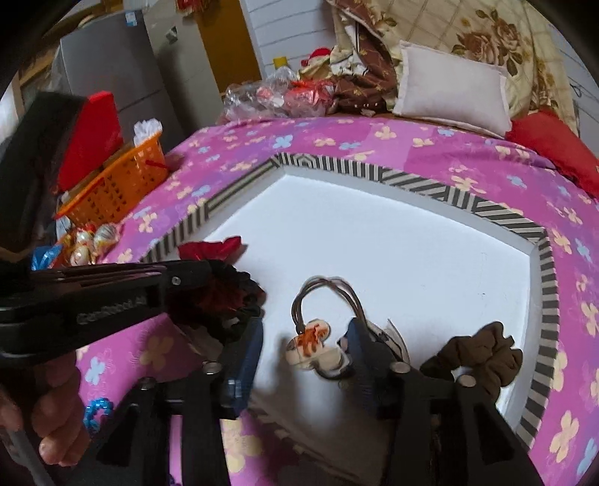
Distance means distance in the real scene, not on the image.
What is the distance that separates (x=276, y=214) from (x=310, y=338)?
151mm

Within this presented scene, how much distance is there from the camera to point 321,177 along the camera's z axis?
0.266 metres

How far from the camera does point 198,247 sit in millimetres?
208

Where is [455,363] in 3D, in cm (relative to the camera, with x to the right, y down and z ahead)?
(8.3, 5.3, 9.6)

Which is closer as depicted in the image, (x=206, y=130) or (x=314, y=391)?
(x=314, y=391)

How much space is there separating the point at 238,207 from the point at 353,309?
18.9 cm

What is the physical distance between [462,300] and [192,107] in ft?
5.766

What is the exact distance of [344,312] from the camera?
0.155 metres

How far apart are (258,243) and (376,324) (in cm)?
13.5

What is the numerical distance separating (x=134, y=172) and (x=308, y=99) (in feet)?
1.890

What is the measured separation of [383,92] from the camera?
548 millimetres

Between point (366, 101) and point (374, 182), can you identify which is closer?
point (374, 182)

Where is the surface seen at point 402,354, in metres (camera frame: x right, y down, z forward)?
(0.063, 0.055, 0.126)

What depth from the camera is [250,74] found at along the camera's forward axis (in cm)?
87.9

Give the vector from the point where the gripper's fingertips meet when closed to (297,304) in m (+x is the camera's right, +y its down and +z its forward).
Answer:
(-0.004, -0.008, 0.036)

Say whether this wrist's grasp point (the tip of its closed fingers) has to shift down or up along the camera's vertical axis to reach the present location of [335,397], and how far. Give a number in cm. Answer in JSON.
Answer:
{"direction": "down", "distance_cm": 4.1}

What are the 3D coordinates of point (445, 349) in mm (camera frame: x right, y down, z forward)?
(80, 46, 104)

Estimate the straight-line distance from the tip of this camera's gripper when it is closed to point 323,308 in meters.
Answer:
0.036

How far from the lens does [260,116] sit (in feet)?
2.156

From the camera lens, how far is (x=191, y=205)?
315mm

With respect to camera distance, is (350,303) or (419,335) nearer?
(419,335)

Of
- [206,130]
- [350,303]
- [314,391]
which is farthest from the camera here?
[206,130]

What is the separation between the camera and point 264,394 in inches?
5.02

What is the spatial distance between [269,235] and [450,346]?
184 millimetres

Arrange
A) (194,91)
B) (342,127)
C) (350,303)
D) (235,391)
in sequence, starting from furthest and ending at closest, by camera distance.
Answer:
(194,91) > (342,127) > (350,303) > (235,391)

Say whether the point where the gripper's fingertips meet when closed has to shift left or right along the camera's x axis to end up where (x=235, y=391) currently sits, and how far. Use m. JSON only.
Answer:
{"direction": "left", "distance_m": 0.023}

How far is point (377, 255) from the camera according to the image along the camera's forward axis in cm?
18.2
